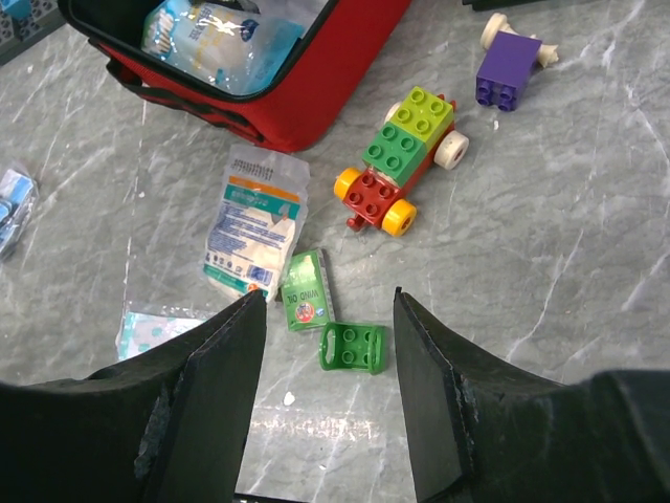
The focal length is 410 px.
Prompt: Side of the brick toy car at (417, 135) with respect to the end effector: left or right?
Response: right

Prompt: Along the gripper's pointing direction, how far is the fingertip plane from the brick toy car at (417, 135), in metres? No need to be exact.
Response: 0.16

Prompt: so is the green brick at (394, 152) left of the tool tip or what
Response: no

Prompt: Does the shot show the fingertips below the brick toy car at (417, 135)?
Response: yes

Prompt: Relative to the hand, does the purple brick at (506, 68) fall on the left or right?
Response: right

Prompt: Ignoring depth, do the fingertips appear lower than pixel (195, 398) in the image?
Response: no

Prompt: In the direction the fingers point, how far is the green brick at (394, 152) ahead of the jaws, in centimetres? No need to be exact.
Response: 15

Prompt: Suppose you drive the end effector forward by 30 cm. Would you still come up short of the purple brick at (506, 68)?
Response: no

